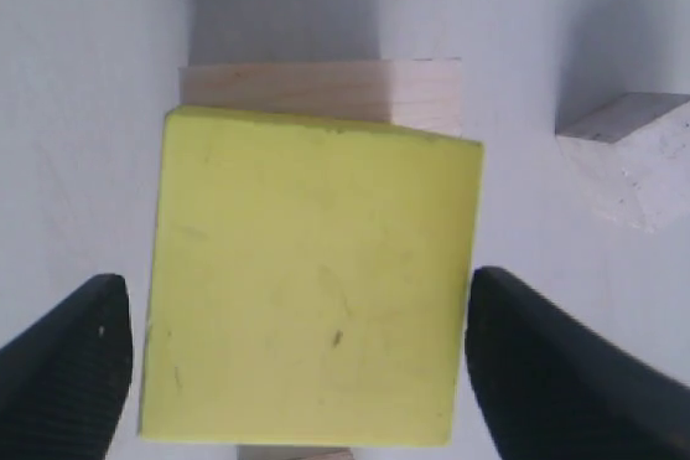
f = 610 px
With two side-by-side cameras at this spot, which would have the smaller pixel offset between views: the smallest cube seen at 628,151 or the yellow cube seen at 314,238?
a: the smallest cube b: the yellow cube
a
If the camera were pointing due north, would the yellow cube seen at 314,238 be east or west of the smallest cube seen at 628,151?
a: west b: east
a
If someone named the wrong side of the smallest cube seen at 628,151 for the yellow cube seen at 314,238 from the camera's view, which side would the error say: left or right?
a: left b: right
b
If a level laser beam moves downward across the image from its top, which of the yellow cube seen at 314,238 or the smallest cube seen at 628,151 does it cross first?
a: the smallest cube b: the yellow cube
a
